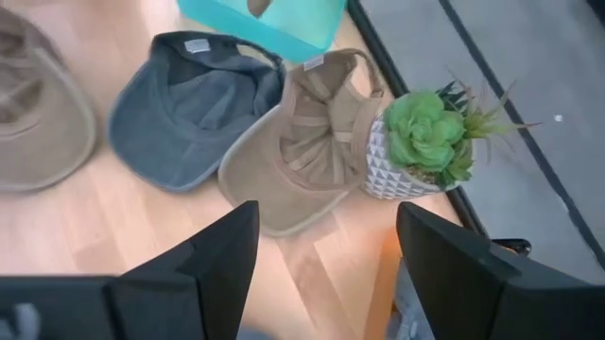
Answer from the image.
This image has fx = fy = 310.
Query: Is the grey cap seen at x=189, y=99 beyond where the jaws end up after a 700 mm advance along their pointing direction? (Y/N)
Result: N
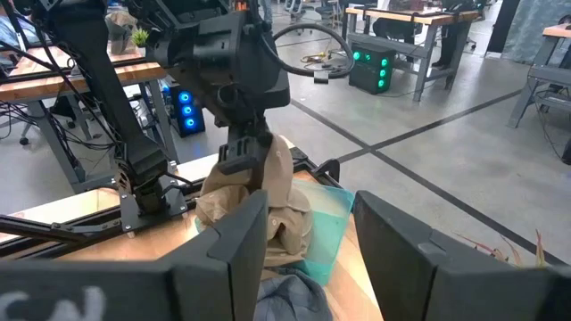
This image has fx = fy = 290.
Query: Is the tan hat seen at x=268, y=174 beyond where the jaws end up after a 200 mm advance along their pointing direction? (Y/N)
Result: Y
